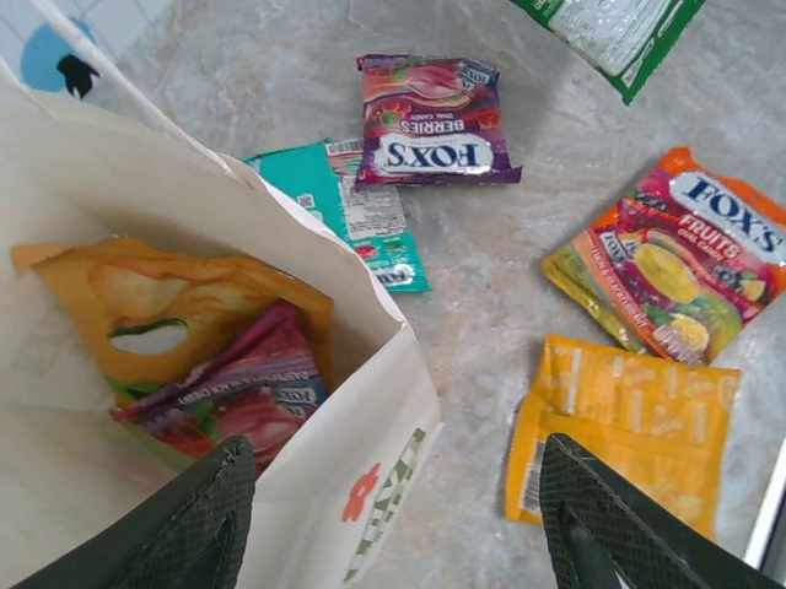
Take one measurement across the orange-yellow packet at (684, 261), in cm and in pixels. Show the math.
True size ≈ 12.5 cm
Edge pixels: (622, 198), (746, 324)
Size in pixels = √((746 - 622)² + (324 - 198)²) = 177 px
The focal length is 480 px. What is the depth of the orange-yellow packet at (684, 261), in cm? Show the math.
Depth = focal length × true size / size in pixels = 480 × 12.5 / 177 = 33.9 cm
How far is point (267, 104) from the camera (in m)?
0.477
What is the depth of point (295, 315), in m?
0.253
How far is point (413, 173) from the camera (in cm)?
39.0
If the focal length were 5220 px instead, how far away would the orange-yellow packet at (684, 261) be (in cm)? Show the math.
Depth = focal length × true size / size in pixels = 5220 × 12.5 / 177 = 368.6 cm
